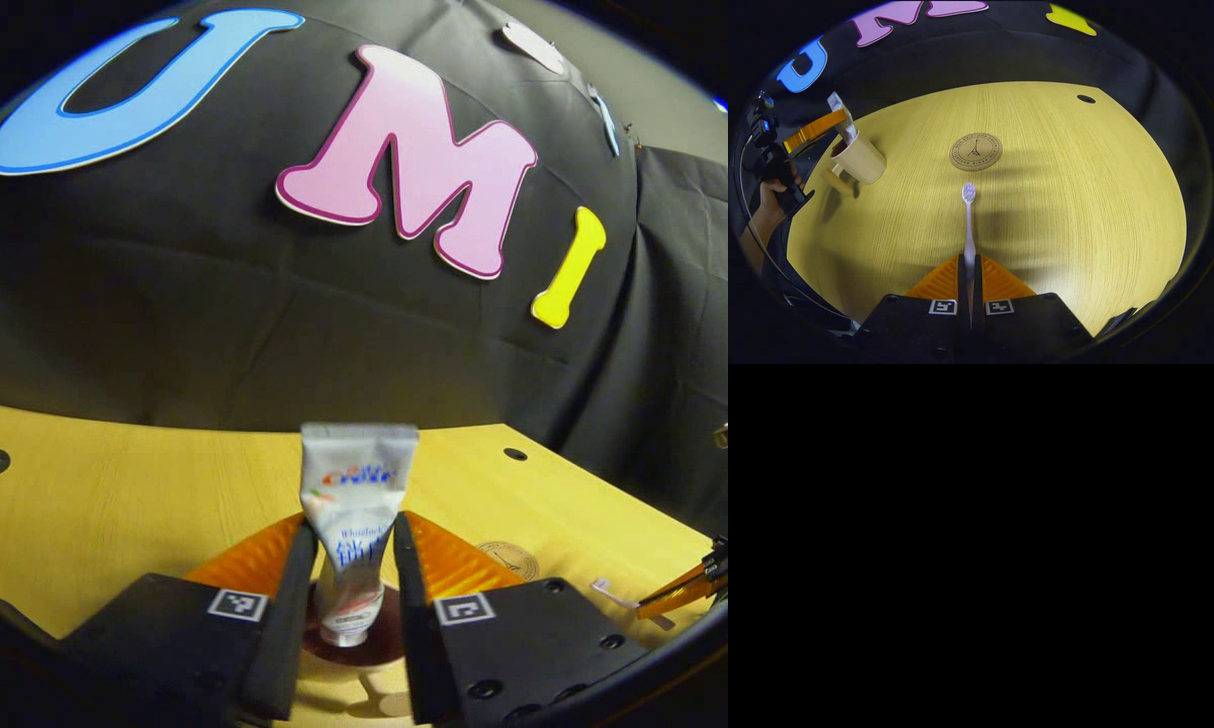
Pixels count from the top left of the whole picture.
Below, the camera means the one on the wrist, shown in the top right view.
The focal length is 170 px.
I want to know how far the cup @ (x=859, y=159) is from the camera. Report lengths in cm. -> 24.6 cm
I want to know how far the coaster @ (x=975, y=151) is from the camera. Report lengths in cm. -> 27.8 cm
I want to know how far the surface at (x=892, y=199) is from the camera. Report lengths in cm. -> 26.2 cm
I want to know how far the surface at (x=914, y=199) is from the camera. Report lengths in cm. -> 25.1 cm
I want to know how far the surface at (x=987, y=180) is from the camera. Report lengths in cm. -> 24.1 cm
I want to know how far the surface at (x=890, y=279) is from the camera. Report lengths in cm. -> 17.7 cm
